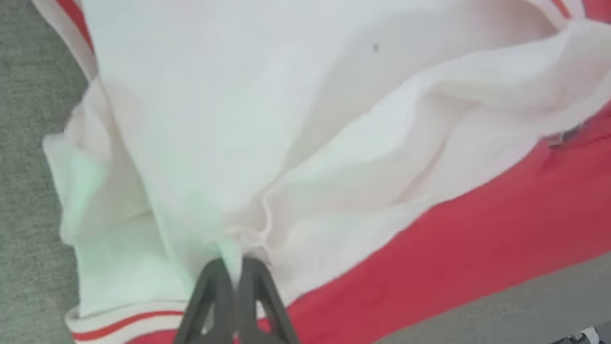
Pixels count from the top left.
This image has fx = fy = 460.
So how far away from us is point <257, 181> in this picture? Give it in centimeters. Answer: 13.3 cm, roughly.
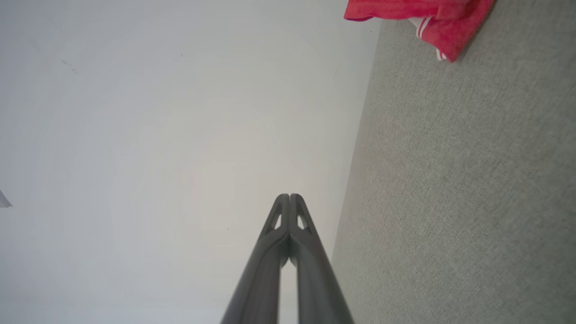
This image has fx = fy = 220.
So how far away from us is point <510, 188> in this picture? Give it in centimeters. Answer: 11.8 cm, roughly.
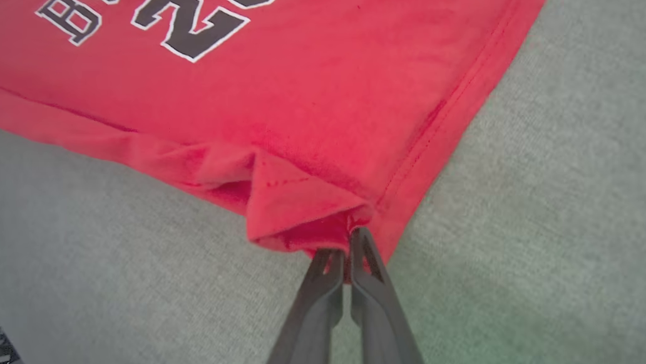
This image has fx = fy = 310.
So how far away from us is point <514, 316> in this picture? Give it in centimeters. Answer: 11.7 cm, roughly.
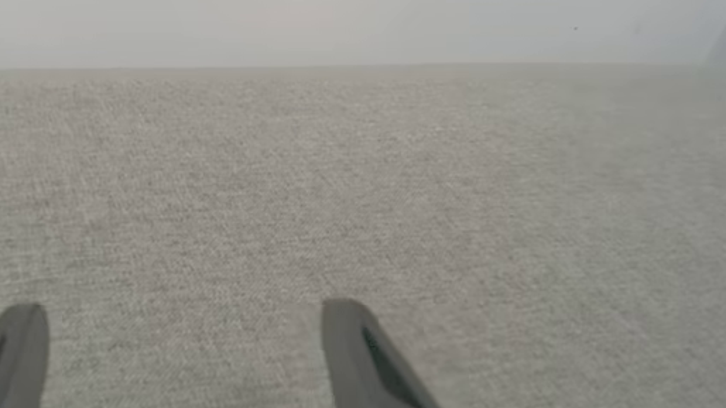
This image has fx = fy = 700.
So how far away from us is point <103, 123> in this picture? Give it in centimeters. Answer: 20.2 cm, roughly.
